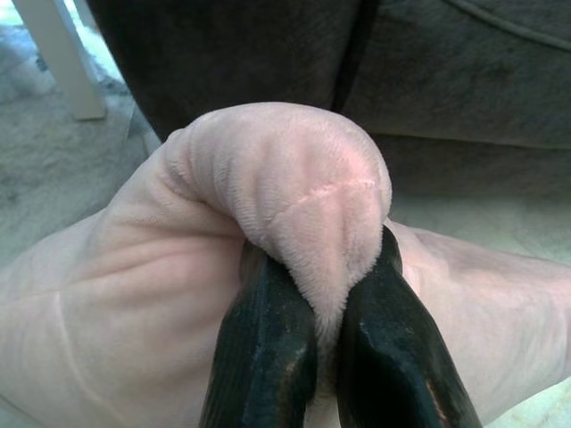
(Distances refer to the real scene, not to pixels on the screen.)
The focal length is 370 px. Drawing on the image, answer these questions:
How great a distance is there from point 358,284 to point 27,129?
2.549ft

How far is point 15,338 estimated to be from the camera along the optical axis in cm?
12.7

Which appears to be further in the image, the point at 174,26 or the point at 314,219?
the point at 174,26

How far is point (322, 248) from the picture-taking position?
0.061 metres

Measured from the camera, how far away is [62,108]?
0.677 m

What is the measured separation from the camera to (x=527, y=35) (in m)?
0.278

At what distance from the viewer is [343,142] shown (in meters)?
0.069

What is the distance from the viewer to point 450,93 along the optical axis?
0.316 meters

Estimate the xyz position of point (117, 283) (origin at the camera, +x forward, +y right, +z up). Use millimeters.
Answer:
(116, -56, -24)

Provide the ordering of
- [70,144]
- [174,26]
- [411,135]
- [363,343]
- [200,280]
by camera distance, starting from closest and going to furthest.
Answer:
[363,343]
[200,280]
[174,26]
[411,135]
[70,144]

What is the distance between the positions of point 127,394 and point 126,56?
301 millimetres

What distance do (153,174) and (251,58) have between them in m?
0.235

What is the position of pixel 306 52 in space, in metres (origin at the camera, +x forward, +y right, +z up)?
(0.307, 0.015, 0.137)

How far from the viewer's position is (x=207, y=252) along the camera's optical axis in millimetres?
113

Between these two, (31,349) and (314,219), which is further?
(31,349)

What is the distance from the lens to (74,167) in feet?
2.020

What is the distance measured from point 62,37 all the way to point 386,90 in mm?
493

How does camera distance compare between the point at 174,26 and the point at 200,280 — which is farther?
the point at 174,26

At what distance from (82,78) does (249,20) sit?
1.475ft

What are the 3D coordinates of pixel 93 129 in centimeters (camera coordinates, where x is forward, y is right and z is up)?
(66.2, -36.7, 15.1)

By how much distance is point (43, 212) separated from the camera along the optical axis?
0.567 meters

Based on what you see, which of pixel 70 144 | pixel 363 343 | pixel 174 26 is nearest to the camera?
pixel 363 343
